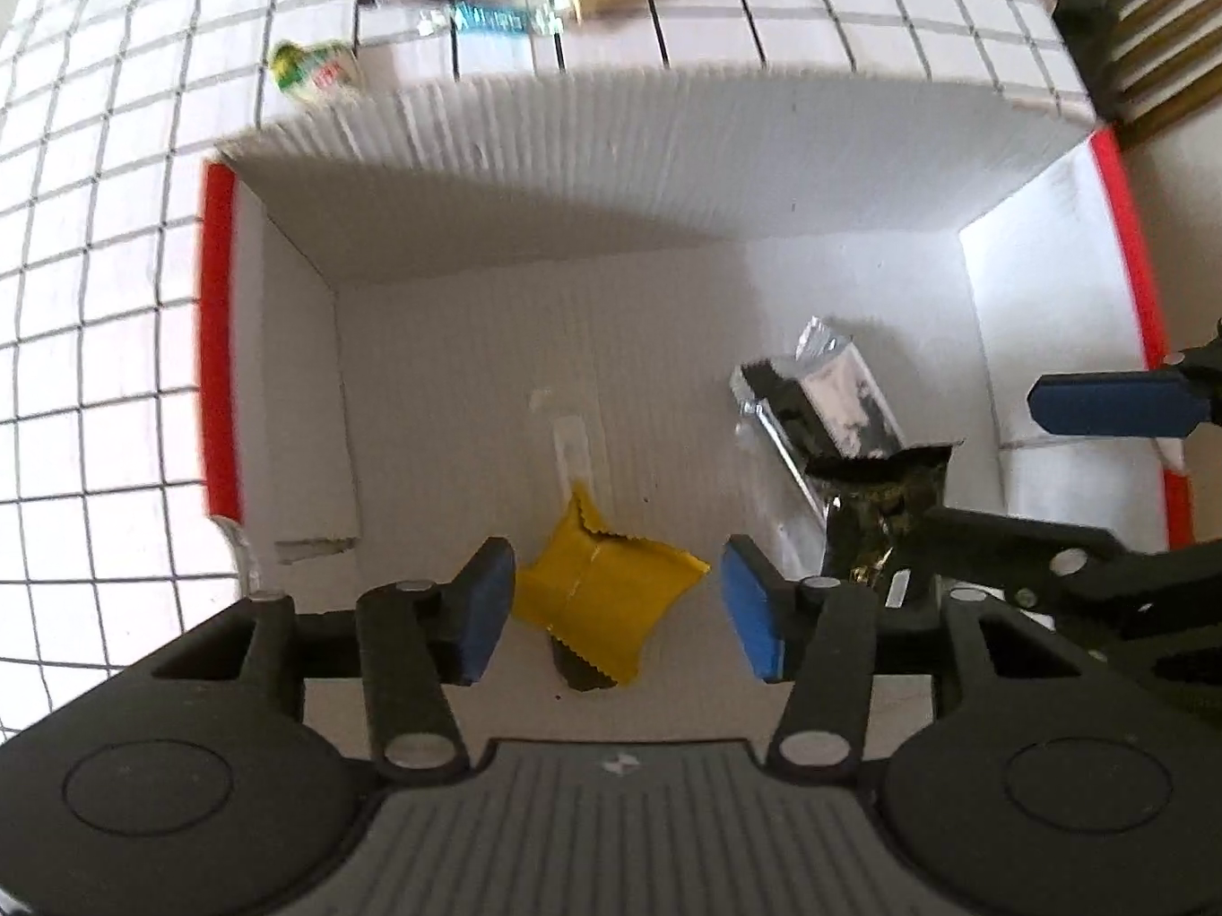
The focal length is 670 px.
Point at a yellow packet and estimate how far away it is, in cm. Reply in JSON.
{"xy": [603, 592], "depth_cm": 20.7}
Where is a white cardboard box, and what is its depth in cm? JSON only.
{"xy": [589, 153], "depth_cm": 18.8}
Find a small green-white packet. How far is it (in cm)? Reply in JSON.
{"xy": [317, 68], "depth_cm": 24.6}
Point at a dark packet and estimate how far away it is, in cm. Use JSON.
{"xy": [880, 503], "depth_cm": 19.7}
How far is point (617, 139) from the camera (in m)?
0.182
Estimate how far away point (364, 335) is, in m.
0.244
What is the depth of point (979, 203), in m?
0.242
